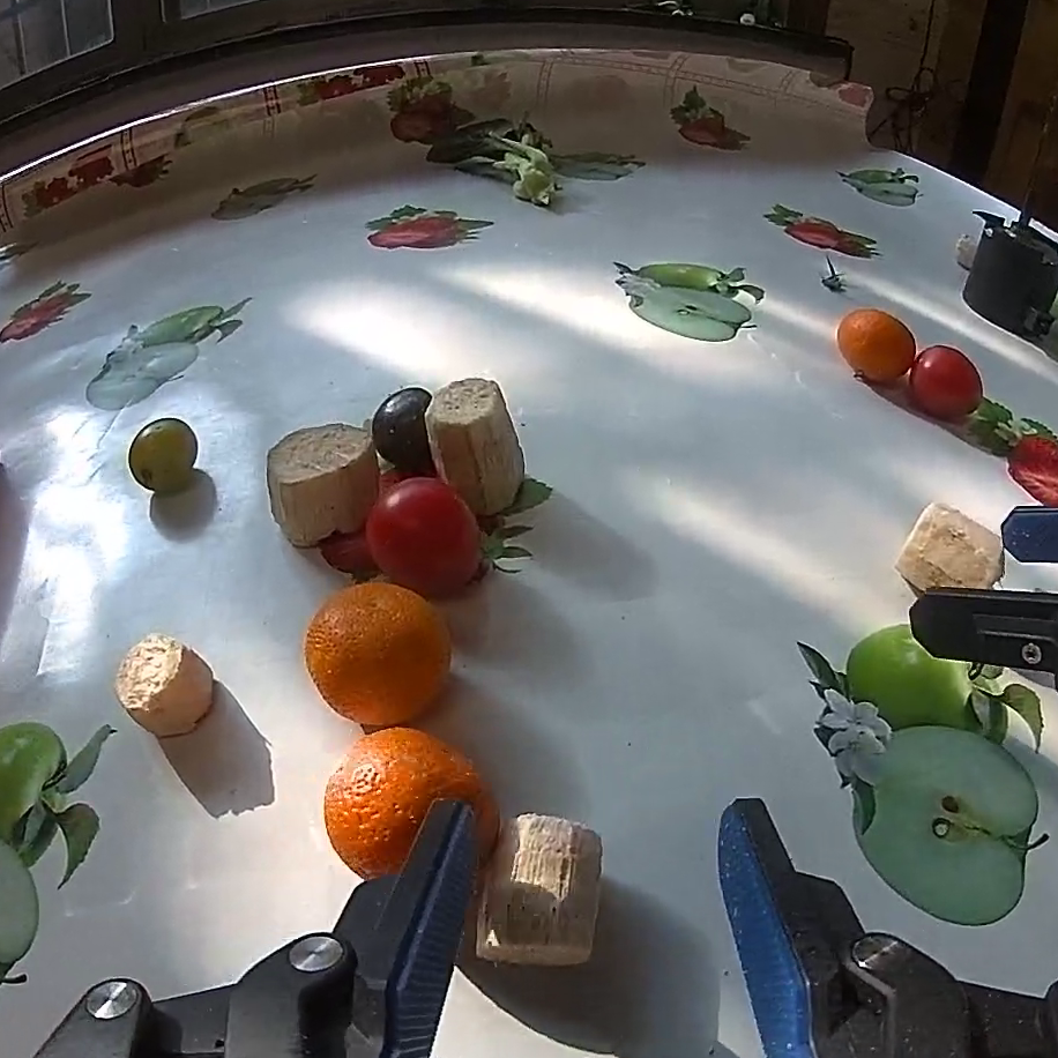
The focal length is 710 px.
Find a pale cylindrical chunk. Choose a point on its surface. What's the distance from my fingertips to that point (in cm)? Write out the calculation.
Where the fingertips would meet: at (593, 820), depth ≈ 13.1 cm
Pale cylindrical chunk: at (472, 437), depth ≈ 19.9 cm
Ahead = object depth - fingertip depth = 19.9 - 13.1 = 6.8 cm
Right of the fingertips ≈ -3.5 cm
Down from the fingertips ≈ -9.2 cm
Total distance = √(ahead² + right² + down²) = √(6.8² + (-3.5)² + (-9.2)²) = 12.0 cm
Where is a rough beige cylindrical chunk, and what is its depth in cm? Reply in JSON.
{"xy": [319, 472], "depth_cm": 19.0}
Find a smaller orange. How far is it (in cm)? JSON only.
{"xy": [877, 348], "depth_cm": 27.4}
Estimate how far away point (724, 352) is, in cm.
29.5
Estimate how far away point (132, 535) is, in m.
0.209
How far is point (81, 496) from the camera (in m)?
0.221
